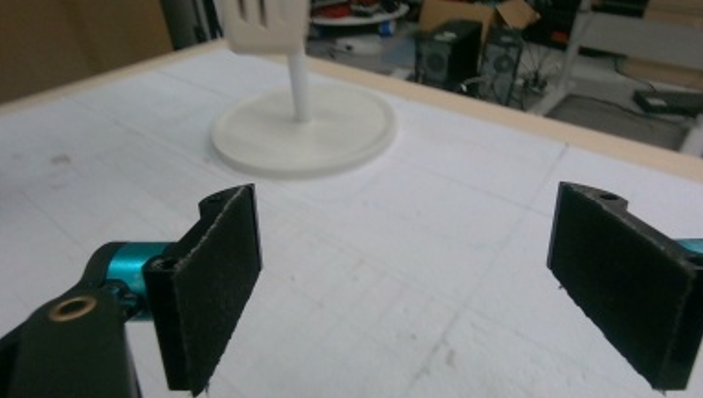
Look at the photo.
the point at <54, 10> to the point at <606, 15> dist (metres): 2.20
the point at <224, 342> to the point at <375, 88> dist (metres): 0.53
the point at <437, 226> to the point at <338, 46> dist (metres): 2.64
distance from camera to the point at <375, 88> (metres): 0.57
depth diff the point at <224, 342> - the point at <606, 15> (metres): -1.54
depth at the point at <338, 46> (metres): 2.73
